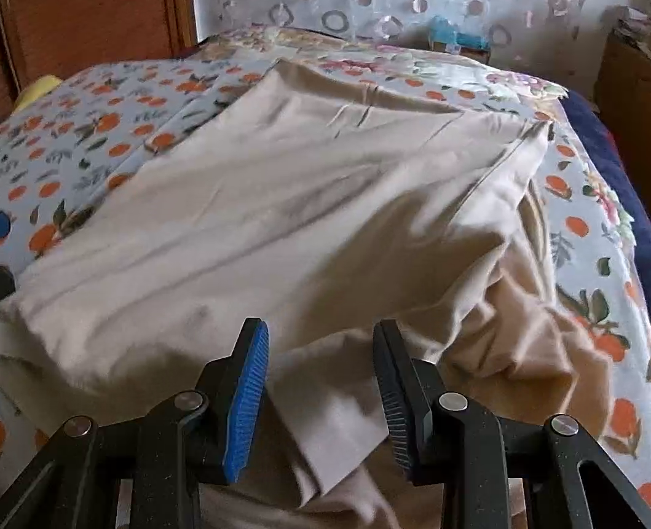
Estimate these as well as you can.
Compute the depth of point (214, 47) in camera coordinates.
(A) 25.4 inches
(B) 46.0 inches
(B)
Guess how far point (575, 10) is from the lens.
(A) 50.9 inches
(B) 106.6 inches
(A)
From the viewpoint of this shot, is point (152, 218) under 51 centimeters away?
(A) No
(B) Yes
(B)
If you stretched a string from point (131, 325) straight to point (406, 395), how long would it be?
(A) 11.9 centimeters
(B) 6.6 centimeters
(A)
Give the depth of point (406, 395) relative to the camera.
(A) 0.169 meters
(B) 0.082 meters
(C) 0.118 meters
(B)
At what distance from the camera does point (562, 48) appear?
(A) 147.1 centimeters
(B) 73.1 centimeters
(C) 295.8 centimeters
(A)
